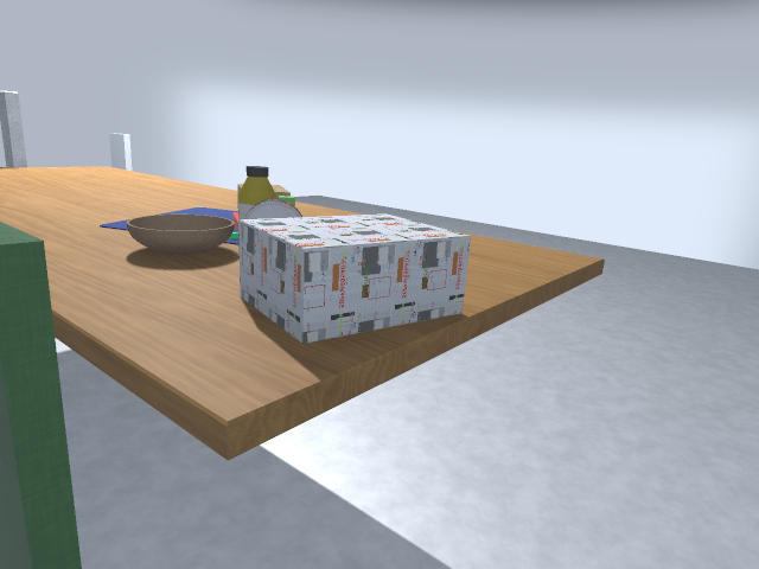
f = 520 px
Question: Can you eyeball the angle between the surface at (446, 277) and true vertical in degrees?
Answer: 0°

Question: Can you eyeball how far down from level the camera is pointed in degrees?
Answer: 16°

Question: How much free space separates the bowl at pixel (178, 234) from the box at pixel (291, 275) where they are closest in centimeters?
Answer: 17 cm

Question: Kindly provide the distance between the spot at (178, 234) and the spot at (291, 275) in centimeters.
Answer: 30 cm

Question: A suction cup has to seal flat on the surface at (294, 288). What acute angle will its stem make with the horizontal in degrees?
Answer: 0°

